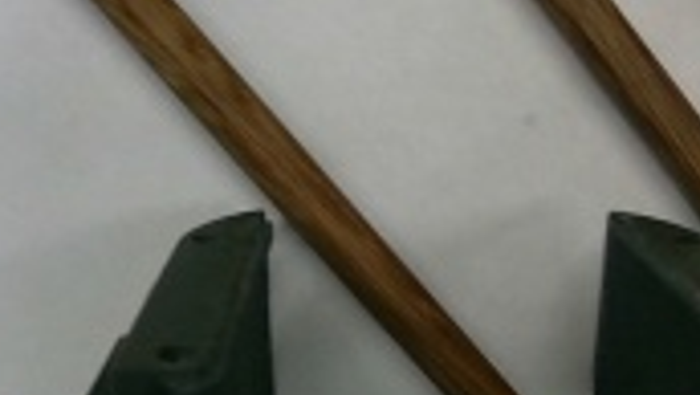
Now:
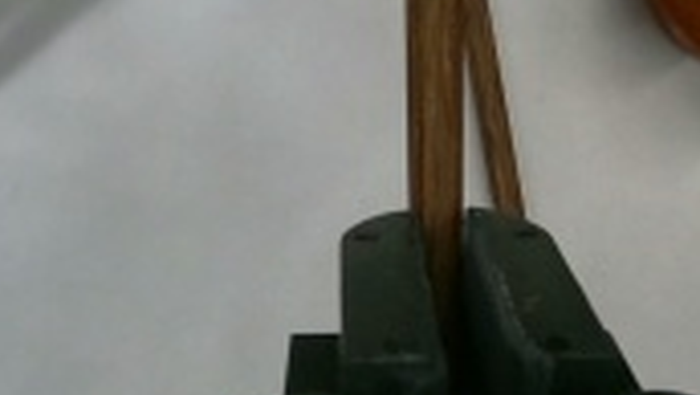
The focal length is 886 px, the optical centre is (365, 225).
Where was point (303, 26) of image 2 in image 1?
out of view
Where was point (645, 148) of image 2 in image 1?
out of view
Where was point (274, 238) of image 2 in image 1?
[163, 176]
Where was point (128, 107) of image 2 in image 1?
out of view
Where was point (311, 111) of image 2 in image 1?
out of view
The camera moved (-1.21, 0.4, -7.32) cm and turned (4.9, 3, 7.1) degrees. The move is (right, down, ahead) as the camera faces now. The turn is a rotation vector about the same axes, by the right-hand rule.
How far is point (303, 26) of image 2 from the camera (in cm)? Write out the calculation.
Same point in image 1: out of view, so can't triangulate
Depth ≈ 18.9 cm
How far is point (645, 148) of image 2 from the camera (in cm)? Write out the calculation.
Same point in image 1: out of view, so can't triangulate
Depth ≈ 19.1 cm
